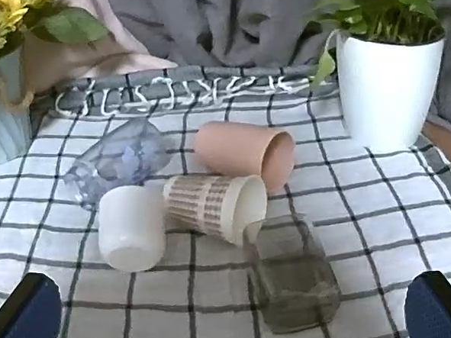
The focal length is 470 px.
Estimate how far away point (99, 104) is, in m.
0.728
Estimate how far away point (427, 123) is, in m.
0.651
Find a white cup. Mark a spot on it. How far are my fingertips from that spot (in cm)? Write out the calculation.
Where the fingertips would meet: pixel (235, 276), depth ~ 12.9 cm
White cup: pixel (131, 228), depth ~ 42.3 cm
Ahead = object depth - fingertip depth = 42.3 - 12.9 = 29.4 cm
Right of the fingertips ~ -9.3 cm
Down from the fingertips ~ 3.9 cm
Total distance = sqrt(ahead**2 + right**2 + down**2) = sqrt(29.4**2 + (-9.3)**2 + 3.9**2) = 31.1 cm
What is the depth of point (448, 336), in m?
0.086
